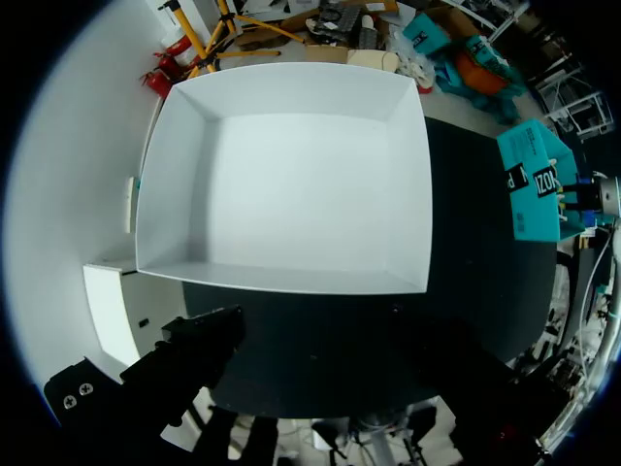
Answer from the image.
Depth check: is the spot at x=278, y=370 in front of the spot at x=348, y=288 from the camera's point of view? Reply YES or NO. Answer: NO
What distance is the spot at x=238, y=239 from the camera at in inches? Digits only. Answer: 13.5
I'd like to know the distance between the spot at x=476, y=202 and the spot at x=293, y=327. Use inches. Digits only. Answer: 18.3
What's the range from the camera to the spot at x=476, y=202 in inches? Digits only. Answer: 13.7
Work out how far the spot at x=293, y=327 is from the camera's viewpoint. Use inches. Digits only. Answer: 13.6
distance from camera to the spot at x=354, y=233 in inches? Digits only. Answer: 13.6
Distance of the spot at x=249, y=161 from the lens in inches? Digits only. Answer: 13.4
